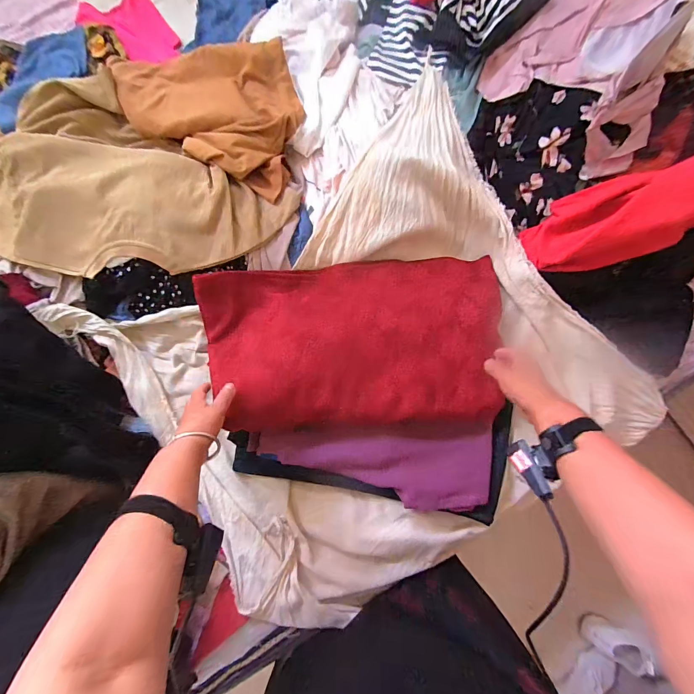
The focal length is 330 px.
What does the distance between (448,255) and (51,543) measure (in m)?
0.89

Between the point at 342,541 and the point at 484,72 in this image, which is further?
the point at 484,72

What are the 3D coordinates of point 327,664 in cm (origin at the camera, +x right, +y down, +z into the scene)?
(-3.6, 57.3, 58.8)

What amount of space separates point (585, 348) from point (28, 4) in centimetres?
166.3

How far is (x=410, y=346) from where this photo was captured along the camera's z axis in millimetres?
577

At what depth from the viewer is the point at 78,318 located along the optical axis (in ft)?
2.08

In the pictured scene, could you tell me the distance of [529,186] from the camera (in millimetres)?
634

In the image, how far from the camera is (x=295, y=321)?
22.92 inches

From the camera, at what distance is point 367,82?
25.94 inches

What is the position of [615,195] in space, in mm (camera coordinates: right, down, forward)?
(439, -247, 531)

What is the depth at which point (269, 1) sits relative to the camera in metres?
0.78

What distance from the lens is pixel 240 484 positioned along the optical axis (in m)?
0.63

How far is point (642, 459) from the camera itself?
1297 mm

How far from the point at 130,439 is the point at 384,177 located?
685mm

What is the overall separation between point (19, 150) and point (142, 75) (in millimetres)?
300

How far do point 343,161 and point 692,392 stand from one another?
1.25m

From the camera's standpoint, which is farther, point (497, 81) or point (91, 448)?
point (497, 81)

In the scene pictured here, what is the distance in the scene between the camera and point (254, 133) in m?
0.62

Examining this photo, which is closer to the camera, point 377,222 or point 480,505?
point 480,505

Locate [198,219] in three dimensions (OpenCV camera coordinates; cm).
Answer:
(-27.8, -24.0, 61.1)

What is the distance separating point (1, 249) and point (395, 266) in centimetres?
84.5
